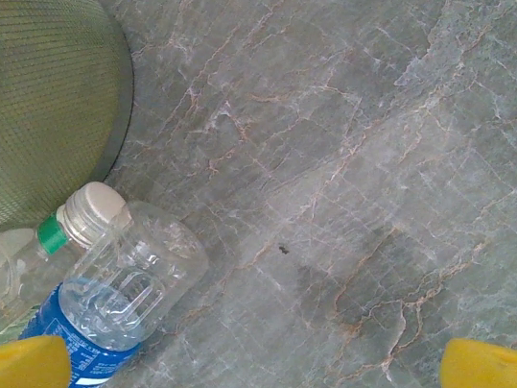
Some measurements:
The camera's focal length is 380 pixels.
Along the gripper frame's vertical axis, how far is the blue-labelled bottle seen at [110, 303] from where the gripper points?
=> down by 6.5 centimeters
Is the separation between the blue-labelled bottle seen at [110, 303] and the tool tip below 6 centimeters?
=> no
